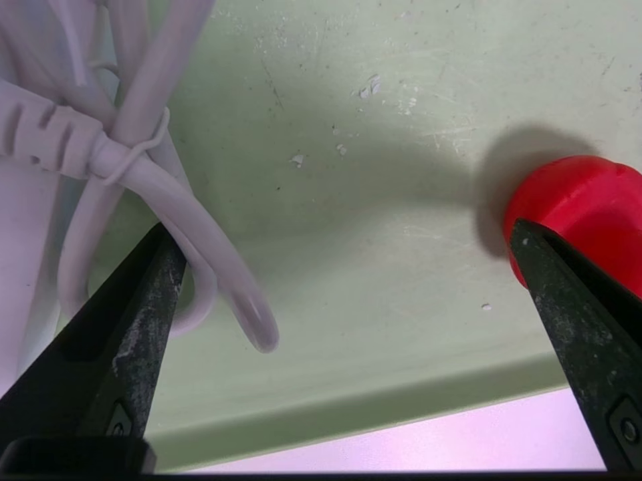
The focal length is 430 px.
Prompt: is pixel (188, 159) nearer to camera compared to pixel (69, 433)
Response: no

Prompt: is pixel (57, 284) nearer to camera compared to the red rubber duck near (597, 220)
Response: yes

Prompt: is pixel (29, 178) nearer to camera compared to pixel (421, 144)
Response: yes

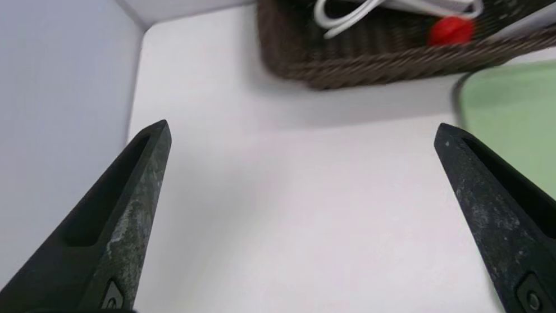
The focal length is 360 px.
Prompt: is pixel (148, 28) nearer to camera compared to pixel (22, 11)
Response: no

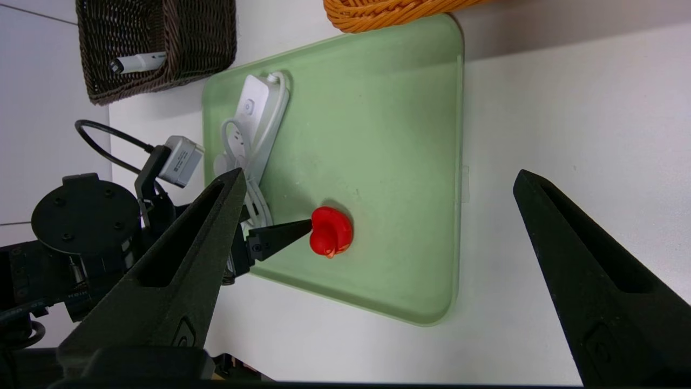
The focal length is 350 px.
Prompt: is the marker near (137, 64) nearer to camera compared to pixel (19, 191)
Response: yes

